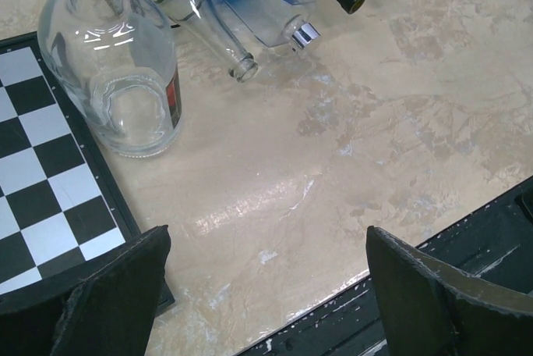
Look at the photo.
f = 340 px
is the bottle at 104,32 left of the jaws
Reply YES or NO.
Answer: YES.
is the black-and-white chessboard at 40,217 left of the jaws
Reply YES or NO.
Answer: YES.
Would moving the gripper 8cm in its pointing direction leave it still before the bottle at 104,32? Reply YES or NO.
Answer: YES.
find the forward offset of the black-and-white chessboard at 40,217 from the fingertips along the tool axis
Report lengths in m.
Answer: About 0.093m, forward only.
